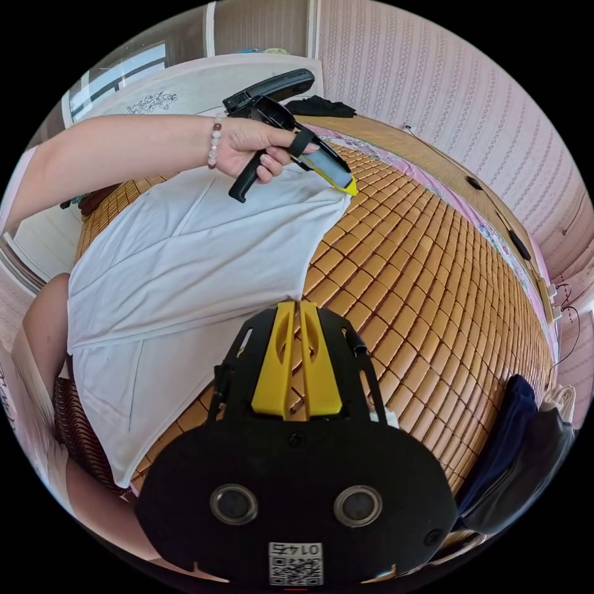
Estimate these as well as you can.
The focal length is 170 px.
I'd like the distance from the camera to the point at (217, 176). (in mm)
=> 287mm
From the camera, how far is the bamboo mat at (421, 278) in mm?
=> 196mm
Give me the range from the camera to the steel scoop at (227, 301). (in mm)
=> not in view
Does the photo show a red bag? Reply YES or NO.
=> NO
